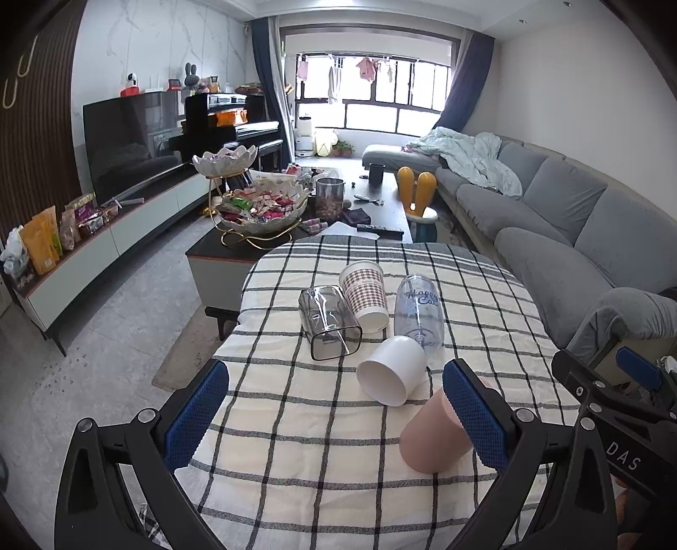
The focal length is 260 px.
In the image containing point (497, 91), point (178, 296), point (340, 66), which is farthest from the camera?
point (340, 66)

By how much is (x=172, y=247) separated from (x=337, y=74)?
3.830 meters

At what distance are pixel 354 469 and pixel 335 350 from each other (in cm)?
16.9

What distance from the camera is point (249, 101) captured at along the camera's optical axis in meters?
2.562

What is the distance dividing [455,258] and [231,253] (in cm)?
60.9

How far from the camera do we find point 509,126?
2077mm

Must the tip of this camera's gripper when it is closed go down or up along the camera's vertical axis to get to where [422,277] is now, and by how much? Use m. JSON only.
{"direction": "up", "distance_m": 0.051}

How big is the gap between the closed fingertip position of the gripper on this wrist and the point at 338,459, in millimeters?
180

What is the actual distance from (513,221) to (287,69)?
411.6cm

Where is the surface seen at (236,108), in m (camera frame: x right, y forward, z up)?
(-1.125, 2.292, 2.038)

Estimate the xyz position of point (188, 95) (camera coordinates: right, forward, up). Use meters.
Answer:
(-1.372, 1.636, 1.789)

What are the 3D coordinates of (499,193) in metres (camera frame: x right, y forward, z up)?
(1.276, 1.643, 0.736)

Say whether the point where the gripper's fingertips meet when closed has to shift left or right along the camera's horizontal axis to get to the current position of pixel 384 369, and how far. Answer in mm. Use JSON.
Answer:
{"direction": "right", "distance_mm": 52}

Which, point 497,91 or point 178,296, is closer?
point 178,296

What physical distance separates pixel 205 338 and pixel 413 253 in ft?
2.857

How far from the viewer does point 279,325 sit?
387 mm

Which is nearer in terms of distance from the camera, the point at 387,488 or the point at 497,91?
the point at 387,488

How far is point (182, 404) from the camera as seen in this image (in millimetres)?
69

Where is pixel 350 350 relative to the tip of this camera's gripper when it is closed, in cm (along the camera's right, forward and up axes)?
(2.1, 22.3, -5.3)

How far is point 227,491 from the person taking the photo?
7.40 inches

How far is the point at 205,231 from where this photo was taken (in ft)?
5.752

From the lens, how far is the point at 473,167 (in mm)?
1829

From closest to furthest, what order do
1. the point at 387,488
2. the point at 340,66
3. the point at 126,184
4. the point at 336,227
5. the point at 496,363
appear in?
1. the point at 387,488
2. the point at 496,363
3. the point at 336,227
4. the point at 126,184
5. the point at 340,66

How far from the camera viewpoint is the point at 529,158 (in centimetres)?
155.9

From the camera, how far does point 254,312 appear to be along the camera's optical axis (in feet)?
1.328

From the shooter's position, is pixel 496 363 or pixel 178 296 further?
pixel 178 296

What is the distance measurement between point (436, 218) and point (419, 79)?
3782mm
